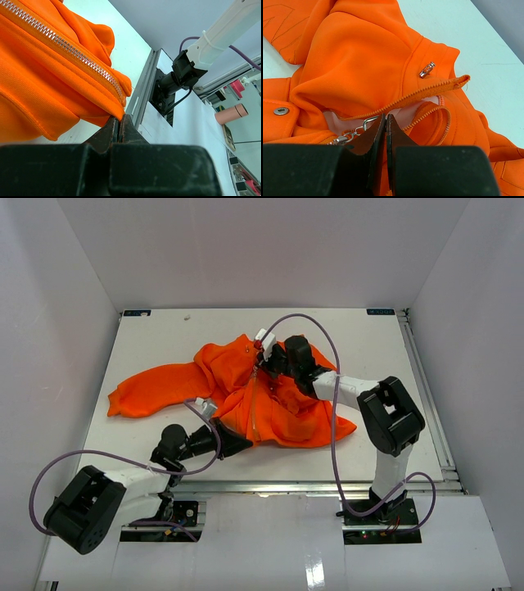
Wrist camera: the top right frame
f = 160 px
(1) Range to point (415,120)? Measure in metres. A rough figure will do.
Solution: 0.16 m
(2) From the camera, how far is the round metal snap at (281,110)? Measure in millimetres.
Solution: 166 mm
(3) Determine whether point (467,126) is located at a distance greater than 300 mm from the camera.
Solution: No
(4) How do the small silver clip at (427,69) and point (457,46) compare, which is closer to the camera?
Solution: The small silver clip at (427,69)
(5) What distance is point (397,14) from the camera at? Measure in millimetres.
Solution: 227 mm
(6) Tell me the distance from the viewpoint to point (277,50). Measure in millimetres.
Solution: 266 mm
